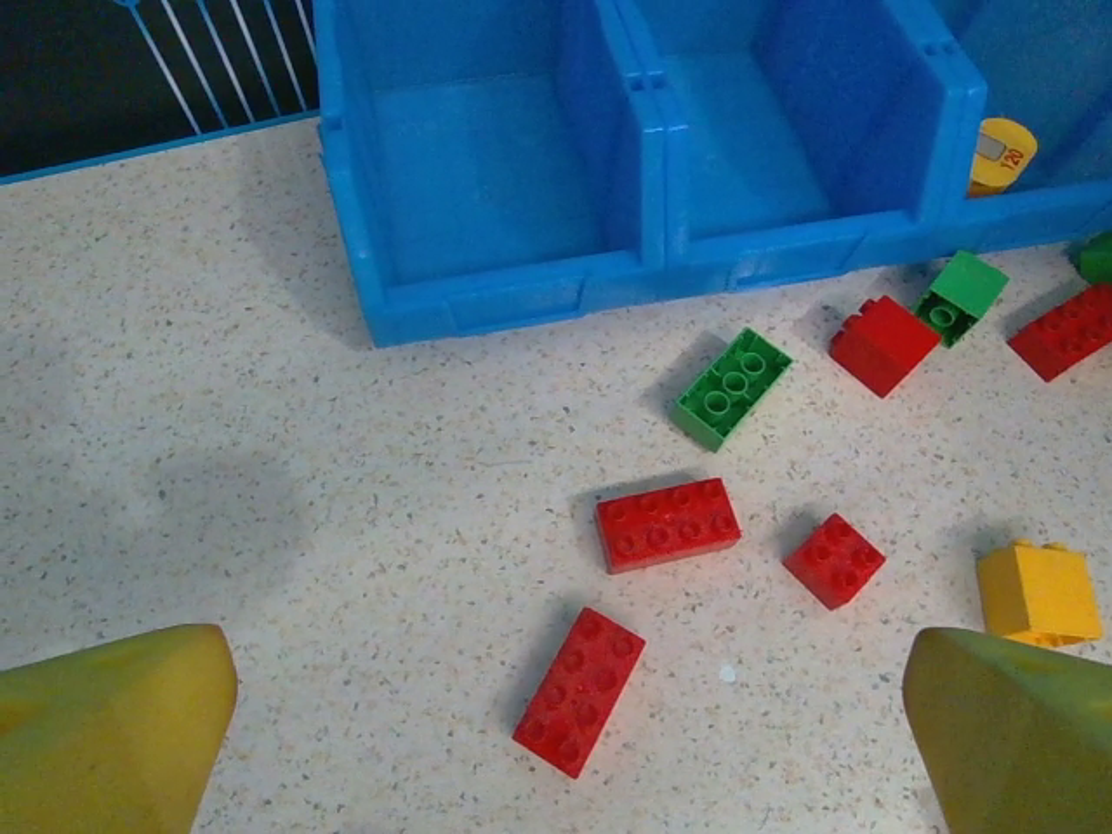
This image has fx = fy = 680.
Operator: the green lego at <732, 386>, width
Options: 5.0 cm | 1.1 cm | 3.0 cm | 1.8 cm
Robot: 3.0 cm
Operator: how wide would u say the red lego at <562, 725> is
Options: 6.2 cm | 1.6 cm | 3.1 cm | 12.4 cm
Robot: 3.1 cm
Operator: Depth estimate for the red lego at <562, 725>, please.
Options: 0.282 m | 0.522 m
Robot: 0.282 m
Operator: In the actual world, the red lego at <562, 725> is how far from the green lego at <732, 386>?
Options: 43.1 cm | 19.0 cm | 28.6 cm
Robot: 19.0 cm
